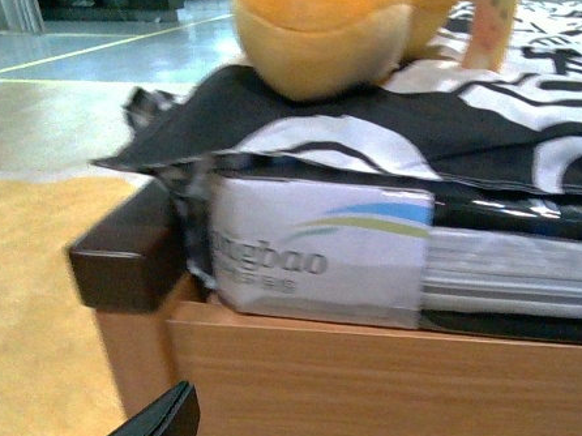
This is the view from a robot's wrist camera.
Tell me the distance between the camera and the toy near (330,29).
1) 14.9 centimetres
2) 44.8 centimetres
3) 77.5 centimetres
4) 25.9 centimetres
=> 4
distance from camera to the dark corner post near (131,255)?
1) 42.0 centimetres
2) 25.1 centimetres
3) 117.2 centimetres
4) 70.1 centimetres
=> 2
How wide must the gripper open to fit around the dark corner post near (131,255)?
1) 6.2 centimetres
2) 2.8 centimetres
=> 1
